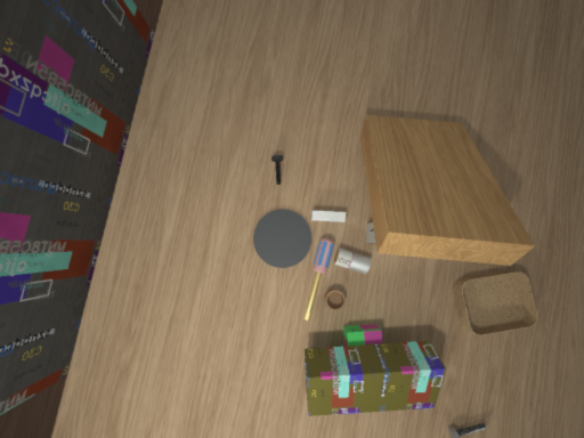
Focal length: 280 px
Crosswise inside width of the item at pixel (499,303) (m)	0.08 m
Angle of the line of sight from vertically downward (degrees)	5 deg
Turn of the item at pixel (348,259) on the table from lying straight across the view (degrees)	18 deg
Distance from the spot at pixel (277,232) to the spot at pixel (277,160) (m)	0.11 m
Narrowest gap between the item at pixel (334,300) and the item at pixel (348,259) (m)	0.04 m
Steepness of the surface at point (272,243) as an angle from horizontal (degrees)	0 deg
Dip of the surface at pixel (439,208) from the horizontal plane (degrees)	35 deg
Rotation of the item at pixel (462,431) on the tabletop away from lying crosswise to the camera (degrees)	15 deg
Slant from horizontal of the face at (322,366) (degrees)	59 deg
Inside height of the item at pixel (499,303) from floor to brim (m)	0.02 m
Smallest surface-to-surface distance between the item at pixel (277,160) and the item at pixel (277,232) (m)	0.04 m
